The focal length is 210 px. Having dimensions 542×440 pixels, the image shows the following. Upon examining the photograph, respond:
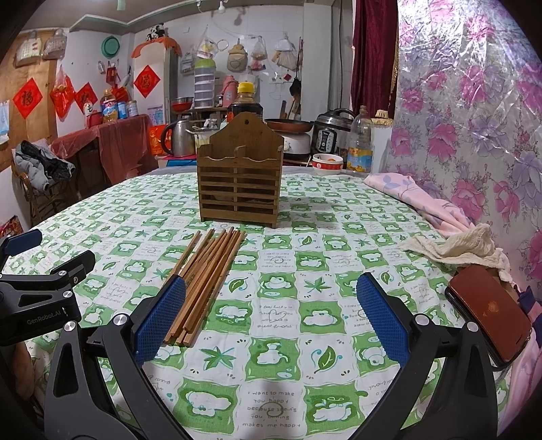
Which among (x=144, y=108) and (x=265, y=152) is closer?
(x=265, y=152)

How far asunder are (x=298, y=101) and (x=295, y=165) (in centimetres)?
157.0

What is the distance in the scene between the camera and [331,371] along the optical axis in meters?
0.129

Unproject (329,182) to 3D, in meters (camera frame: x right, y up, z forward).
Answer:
(0.186, 0.111, 0.644)

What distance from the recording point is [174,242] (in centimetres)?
29.6

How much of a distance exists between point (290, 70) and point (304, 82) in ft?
0.951

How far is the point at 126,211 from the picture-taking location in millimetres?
385

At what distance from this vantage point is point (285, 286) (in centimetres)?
22.6

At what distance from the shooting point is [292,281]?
0.767 ft

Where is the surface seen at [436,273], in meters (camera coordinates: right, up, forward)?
(0.243, -0.084, 0.228)

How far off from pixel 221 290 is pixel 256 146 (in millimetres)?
261

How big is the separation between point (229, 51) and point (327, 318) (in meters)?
2.752

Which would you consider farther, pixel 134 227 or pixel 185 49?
pixel 185 49

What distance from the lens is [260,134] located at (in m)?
0.359

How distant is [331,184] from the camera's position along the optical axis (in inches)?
24.74

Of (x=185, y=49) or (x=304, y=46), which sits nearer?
(x=304, y=46)

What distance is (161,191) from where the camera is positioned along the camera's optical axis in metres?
0.511
